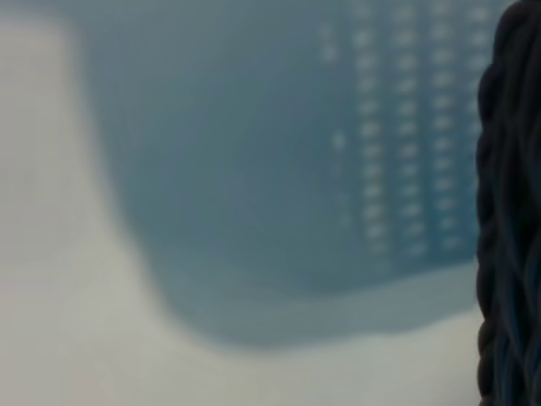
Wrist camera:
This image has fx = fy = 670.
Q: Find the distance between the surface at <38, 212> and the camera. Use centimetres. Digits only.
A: 17.9
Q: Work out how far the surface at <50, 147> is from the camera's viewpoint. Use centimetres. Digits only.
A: 17.4
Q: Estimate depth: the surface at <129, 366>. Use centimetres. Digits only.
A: 20.6
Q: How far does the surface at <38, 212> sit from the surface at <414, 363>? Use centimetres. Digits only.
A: 13.8
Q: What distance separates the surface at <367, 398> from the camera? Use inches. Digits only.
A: 9.4
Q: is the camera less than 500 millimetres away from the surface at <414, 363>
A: yes
